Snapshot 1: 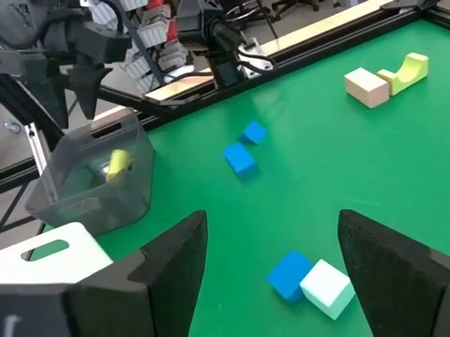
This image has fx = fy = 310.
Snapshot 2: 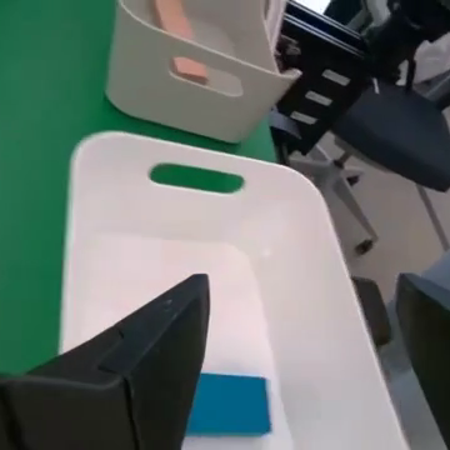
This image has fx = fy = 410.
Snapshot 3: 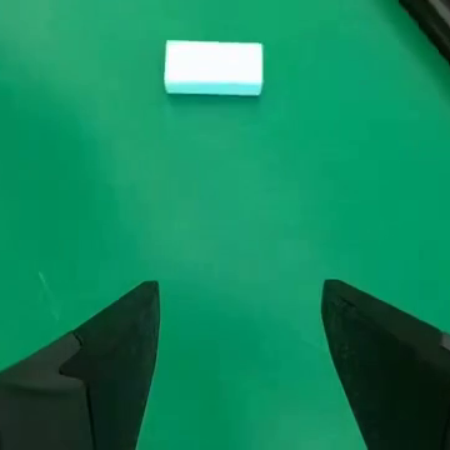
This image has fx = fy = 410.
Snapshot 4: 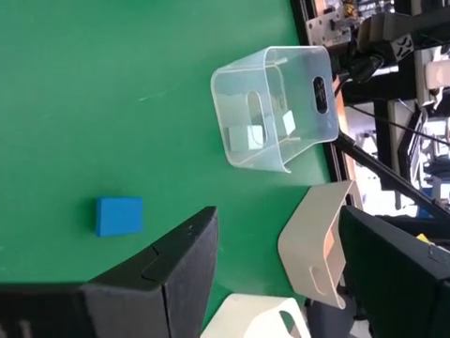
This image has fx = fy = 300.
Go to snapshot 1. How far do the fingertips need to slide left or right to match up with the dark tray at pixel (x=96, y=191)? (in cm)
It comes to 18.7 centimeters left.

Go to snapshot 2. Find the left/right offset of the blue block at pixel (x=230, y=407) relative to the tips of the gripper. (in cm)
I'd say 2.7 centimeters left.

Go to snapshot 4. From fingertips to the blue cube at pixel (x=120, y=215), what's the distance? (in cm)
The fingertips are 16.9 centimeters from the blue cube at pixel (x=120, y=215).

